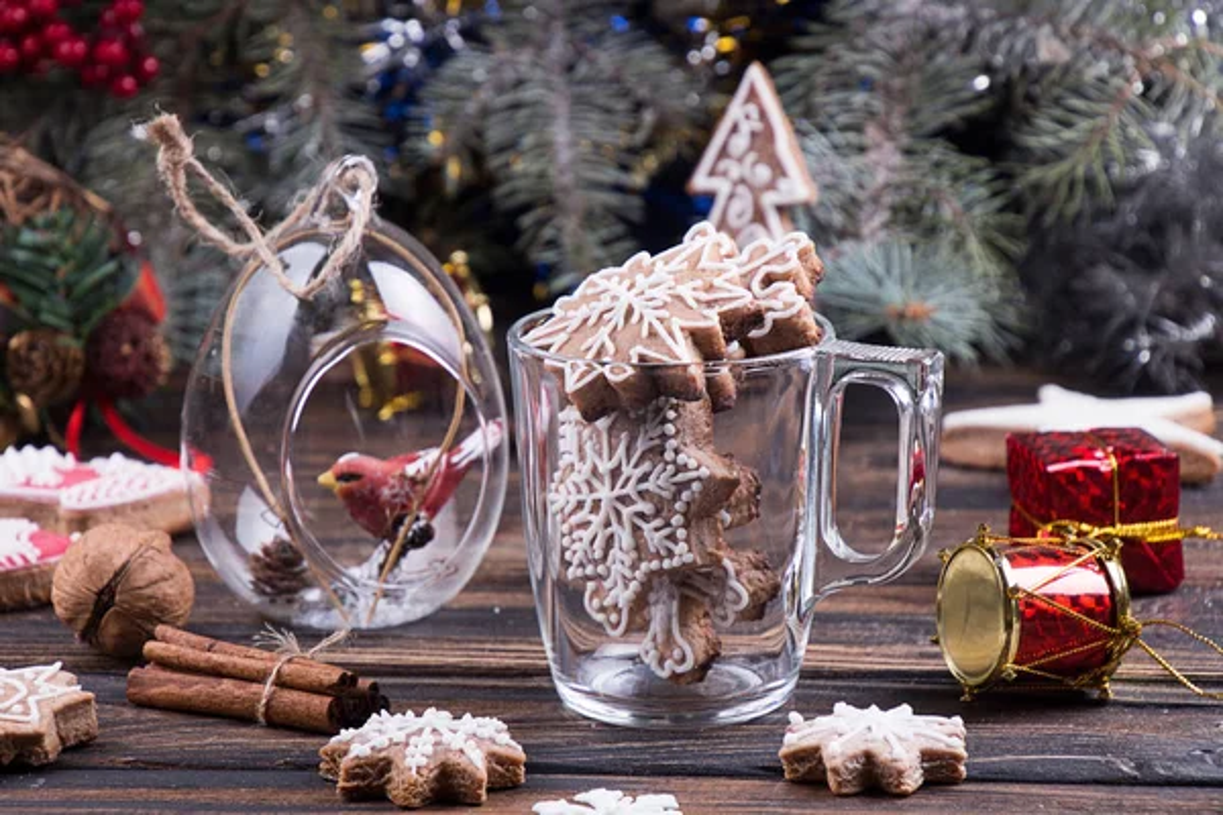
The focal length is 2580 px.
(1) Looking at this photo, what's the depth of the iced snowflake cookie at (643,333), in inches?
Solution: 24.0 in
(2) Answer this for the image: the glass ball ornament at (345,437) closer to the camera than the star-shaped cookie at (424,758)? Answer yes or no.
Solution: no
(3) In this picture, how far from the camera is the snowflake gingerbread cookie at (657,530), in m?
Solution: 0.618 m
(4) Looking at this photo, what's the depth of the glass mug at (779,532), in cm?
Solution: 64.1 cm
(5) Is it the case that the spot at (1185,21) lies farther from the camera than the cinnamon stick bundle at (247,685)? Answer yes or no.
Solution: yes
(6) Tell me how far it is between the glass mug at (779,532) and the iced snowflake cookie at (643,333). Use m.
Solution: 0.067 m
